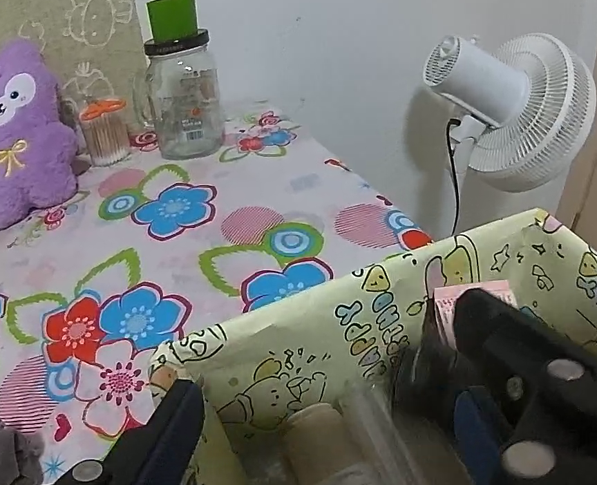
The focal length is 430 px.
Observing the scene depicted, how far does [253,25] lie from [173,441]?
0.590m

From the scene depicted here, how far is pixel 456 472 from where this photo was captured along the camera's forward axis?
5.87 inches

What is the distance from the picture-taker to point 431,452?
15.8 cm

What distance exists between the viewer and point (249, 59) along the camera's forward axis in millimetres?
583

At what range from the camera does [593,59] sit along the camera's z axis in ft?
2.784

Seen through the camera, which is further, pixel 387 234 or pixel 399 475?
pixel 387 234

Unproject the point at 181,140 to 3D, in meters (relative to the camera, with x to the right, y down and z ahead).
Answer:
(-0.131, -0.115, 0.456)

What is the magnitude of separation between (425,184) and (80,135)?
2.225 feet

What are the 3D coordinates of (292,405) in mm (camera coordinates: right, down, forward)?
(-3, 70, 175)

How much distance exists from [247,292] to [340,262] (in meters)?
0.073

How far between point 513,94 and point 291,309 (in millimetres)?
597

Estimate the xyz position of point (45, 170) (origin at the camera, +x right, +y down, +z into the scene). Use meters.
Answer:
(-0.278, -0.084, 0.404)

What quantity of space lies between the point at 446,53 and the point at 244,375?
0.590m

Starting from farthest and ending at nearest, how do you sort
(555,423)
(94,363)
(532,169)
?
(532,169), (94,363), (555,423)

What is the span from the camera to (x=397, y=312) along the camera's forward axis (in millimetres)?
175

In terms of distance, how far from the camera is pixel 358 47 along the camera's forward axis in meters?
0.640

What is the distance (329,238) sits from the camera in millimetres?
340

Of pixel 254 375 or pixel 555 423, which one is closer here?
pixel 555 423

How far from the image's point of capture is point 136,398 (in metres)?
0.232

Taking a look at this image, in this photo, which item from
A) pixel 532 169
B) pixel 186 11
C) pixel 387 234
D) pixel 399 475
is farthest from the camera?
pixel 532 169

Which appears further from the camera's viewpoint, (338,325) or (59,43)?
(59,43)

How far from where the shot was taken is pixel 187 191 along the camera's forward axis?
415 millimetres

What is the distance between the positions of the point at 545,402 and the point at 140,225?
1.212 feet
